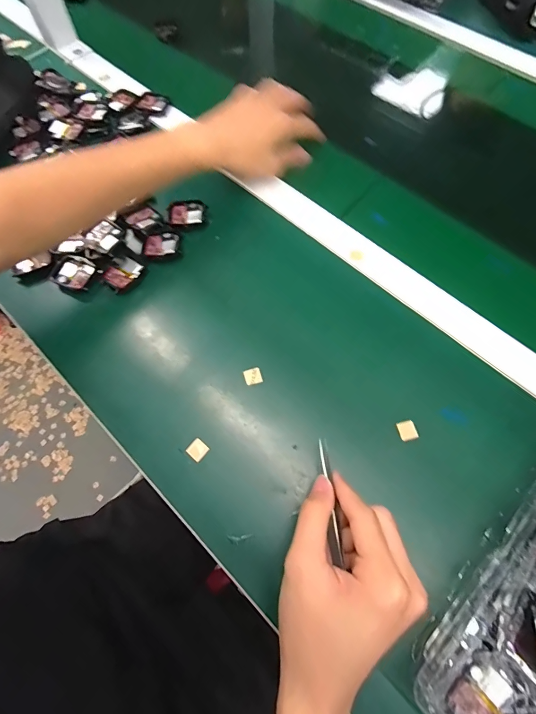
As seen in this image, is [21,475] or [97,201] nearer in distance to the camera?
[97,201]

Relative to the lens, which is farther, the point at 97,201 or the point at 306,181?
the point at 306,181

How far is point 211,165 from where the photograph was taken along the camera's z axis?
38.8cm

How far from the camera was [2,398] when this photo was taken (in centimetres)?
114.5

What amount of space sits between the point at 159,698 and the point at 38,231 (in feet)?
1.646

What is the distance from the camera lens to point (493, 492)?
0.319 m

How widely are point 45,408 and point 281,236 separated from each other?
1.039 metres

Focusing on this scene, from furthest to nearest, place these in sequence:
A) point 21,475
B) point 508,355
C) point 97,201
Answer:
point 21,475 → point 508,355 → point 97,201

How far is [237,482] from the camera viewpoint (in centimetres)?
32.5

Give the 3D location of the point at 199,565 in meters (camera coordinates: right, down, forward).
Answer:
(-0.088, 0.268, 0.475)

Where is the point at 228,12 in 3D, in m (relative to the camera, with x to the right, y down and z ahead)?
(-0.133, -1.160, 1.243)

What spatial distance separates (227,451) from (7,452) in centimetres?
105.6

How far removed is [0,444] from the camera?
109.2cm

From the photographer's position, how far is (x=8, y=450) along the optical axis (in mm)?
1082

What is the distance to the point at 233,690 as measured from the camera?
0.426 m

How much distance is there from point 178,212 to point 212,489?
12.32 inches

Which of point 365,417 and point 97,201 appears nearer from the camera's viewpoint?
point 97,201

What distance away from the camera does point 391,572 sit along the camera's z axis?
0.226m

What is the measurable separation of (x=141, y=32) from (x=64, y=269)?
0.645 m

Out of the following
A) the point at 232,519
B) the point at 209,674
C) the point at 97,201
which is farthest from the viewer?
the point at 209,674

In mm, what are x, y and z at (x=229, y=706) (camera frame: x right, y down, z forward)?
(-43, 395, 418)

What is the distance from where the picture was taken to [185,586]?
0.463 meters

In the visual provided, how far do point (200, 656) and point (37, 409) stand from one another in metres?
0.961
